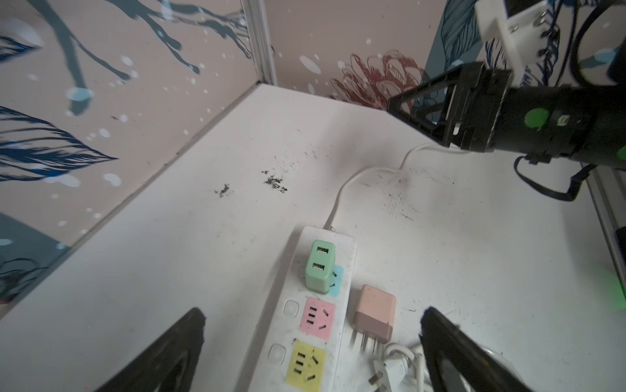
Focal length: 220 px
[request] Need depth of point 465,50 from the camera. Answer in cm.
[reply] 41.6 cm.
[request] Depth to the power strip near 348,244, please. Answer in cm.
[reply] The power strip near 348,244 sits about 29.3 cm away.
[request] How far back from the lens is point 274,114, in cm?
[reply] Close to 52.8 cm.
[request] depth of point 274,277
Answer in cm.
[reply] I'd say 30.1 cm.
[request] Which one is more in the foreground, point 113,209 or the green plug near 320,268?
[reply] The green plug near 320,268 is closer.
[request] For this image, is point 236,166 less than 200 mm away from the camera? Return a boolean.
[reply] False
